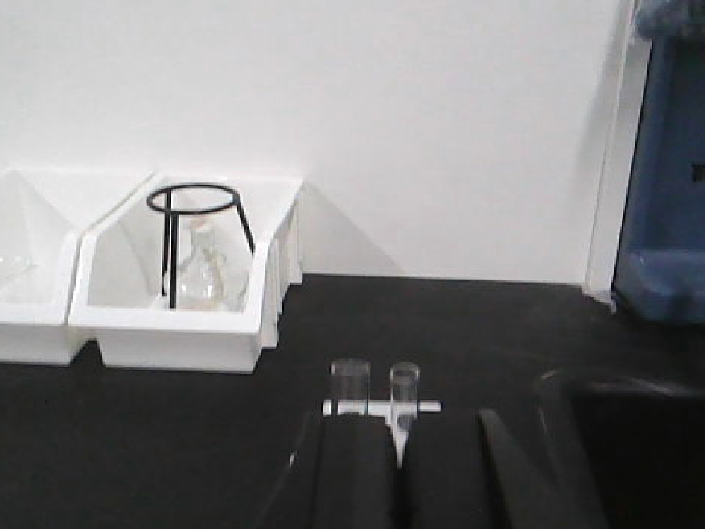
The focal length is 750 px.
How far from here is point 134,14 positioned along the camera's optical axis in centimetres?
75.0

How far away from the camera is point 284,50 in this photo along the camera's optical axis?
75.1cm

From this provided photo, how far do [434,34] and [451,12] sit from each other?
2.5 centimetres

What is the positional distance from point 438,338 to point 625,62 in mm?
320

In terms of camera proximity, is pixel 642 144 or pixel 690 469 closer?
pixel 690 469

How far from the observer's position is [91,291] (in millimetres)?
636

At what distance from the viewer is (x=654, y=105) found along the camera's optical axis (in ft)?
2.323

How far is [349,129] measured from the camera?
2.549ft

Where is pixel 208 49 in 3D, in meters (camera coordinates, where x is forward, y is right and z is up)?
(0.757, -0.141, 0.213)

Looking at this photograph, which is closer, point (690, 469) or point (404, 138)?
point (690, 469)

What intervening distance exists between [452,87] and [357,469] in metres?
0.689

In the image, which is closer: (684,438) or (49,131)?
(684,438)

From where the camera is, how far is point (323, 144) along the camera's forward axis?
30.96 inches

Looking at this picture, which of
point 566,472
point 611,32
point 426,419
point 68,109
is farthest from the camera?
point 68,109

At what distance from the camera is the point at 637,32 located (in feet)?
2.064

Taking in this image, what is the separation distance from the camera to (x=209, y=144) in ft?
2.618

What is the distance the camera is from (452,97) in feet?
2.471

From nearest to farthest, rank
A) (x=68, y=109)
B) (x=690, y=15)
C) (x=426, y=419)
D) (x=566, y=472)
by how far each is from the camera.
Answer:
(x=426, y=419) → (x=566, y=472) → (x=690, y=15) → (x=68, y=109)

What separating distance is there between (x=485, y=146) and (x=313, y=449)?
696 millimetres

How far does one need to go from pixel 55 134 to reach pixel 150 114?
0.105 m

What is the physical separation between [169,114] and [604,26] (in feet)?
1.447

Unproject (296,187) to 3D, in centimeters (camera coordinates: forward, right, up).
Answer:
(77.8, -5.7, 8.0)

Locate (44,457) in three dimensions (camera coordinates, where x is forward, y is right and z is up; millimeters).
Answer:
(556, -219, -138)
